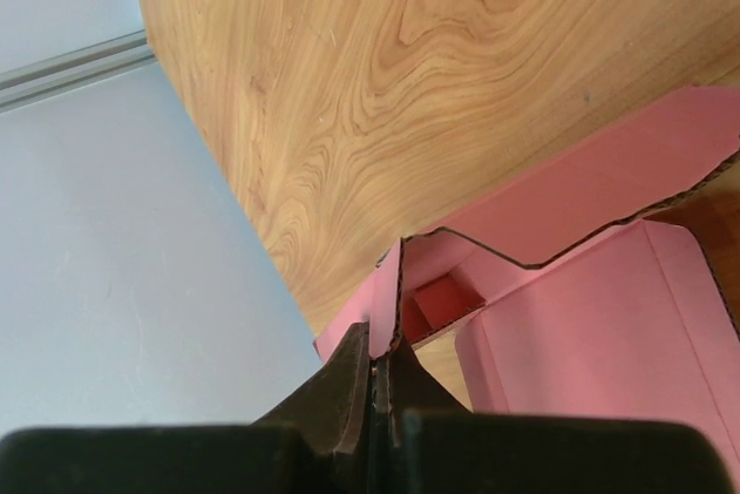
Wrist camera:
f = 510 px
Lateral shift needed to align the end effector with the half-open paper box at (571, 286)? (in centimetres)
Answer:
The TCP must translate sideways to align with the half-open paper box at (571, 286), by 7.2 cm to the right.
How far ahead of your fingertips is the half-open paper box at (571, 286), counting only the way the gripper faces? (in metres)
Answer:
The remaining forward travel before the fingers are even with the half-open paper box at (571, 286) is 0.024 m.
